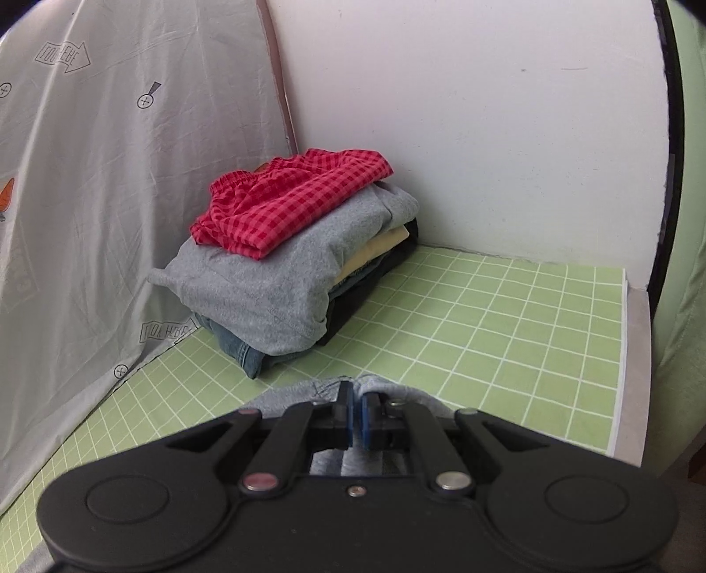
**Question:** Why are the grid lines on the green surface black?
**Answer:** They're white, not black.

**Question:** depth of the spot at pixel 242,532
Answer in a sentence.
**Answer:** It's 4.1 centimetres away.

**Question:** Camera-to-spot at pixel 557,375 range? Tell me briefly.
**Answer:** Maybe 30.3 centimetres.

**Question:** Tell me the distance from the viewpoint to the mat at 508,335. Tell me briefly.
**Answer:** Maybe 37.1 centimetres.

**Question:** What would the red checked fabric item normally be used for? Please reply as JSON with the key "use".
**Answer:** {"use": "worn as clothing"}

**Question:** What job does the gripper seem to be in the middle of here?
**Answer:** Folding and stacking clothes

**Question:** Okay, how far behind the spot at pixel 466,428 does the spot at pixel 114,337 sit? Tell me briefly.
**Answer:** Around 38.2 centimetres deeper.

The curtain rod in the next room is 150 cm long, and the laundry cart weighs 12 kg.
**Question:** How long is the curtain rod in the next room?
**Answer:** 150 cm

